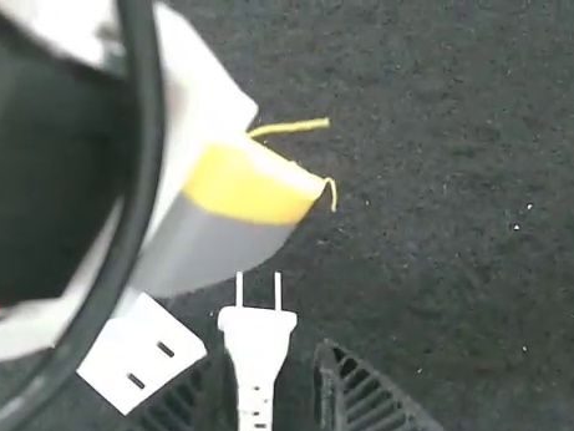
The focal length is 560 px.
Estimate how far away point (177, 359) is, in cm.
17.7
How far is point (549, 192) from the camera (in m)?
0.21
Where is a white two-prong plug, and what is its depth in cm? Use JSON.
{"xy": [255, 355], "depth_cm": 12.7}
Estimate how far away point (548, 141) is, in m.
0.22
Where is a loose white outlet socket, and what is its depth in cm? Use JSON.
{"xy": [141, 368], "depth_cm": 17.6}
